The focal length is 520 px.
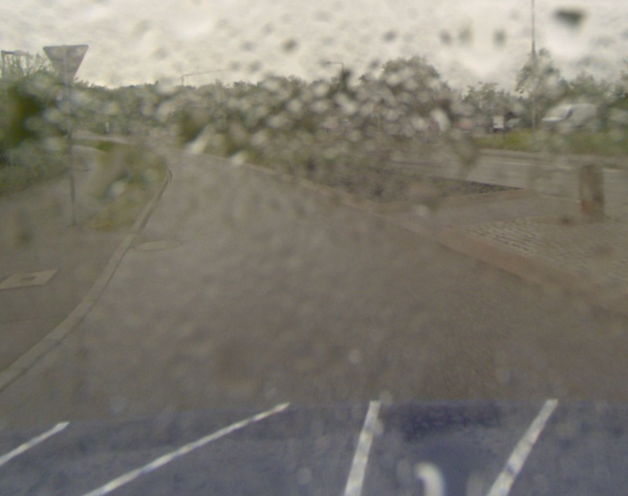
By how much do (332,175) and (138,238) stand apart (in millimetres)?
7847

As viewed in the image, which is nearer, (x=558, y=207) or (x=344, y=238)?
(x=344, y=238)

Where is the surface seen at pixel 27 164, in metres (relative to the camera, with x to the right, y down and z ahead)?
(-10.20, -3.20, 20.21)

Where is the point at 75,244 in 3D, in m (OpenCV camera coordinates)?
(-3.77, -0.15, 9.20)

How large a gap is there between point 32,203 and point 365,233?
10045mm

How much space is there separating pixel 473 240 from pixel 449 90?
57.1 metres

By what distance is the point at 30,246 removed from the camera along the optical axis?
9.27m

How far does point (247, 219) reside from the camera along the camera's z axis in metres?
11.0

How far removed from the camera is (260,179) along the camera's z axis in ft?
65.0

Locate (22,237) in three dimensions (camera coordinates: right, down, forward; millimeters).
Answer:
(-5136, -305, 10301)

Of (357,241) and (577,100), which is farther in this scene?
(577,100)

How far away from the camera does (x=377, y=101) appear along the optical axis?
1758 inches

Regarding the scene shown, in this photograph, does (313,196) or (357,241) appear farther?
(313,196)

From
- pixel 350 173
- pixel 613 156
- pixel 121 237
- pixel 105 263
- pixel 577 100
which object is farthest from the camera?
pixel 577 100

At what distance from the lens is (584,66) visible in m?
44.9

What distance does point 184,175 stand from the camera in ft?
77.4

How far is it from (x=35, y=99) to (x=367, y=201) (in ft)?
117

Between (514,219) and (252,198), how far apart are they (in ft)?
24.6

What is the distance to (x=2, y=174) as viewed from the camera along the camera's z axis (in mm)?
18875

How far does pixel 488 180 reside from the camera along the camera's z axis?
15.2 metres

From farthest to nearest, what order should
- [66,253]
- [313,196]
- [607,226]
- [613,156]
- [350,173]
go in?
[613,156]
[350,173]
[313,196]
[66,253]
[607,226]

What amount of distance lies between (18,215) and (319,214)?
7131 millimetres

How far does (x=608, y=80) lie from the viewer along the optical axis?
44803 mm
